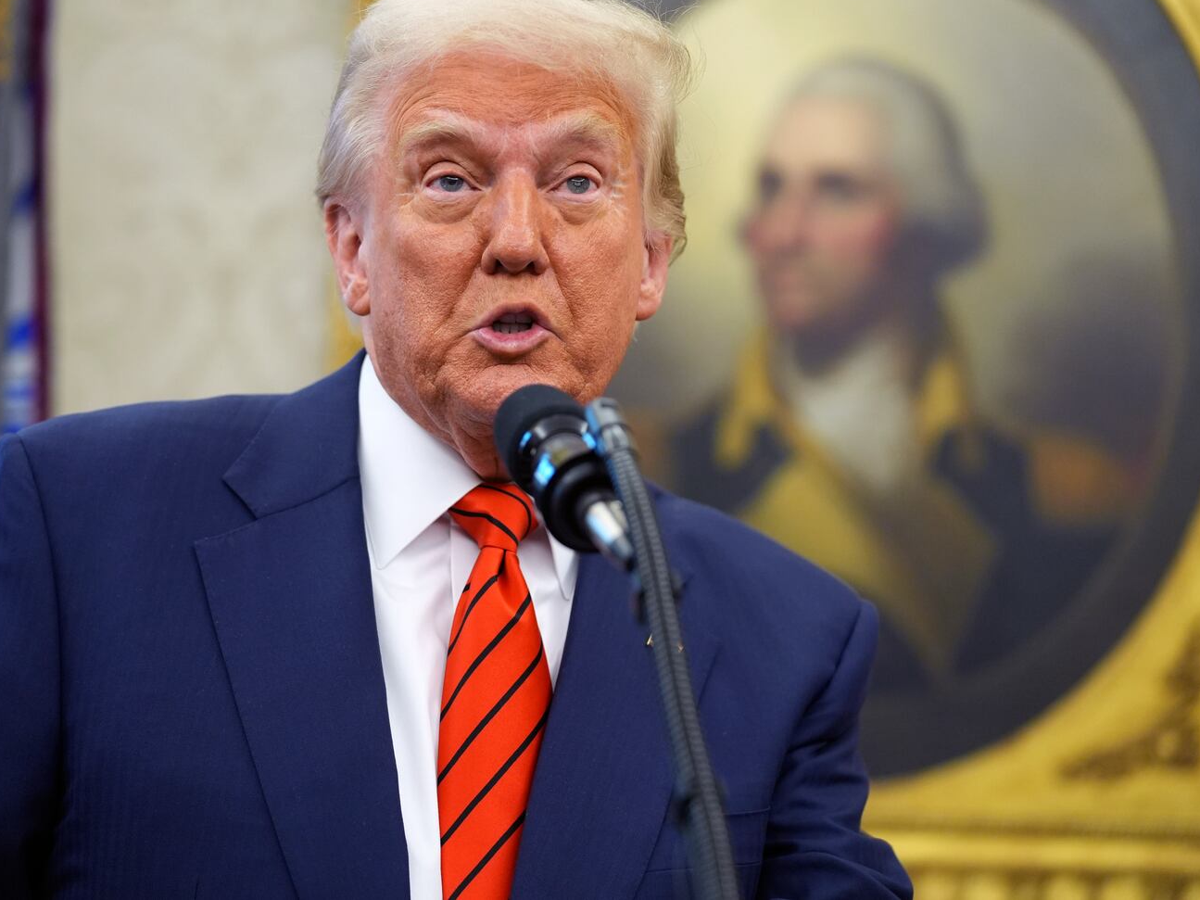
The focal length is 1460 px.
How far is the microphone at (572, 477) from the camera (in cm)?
109.9
